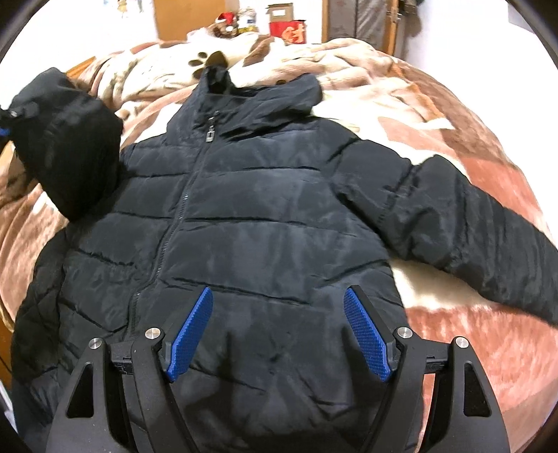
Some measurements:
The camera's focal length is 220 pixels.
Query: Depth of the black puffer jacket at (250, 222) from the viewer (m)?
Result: I'd say 0.225 meters.
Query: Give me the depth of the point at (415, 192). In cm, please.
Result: Its depth is about 19.9 centimeters.
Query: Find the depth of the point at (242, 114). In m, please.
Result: Somewhere near 0.310 meters.
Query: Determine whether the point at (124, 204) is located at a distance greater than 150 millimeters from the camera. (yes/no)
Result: yes
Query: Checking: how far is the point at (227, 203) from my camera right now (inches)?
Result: It's about 9.7 inches away.
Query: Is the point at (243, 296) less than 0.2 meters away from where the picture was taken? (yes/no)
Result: yes
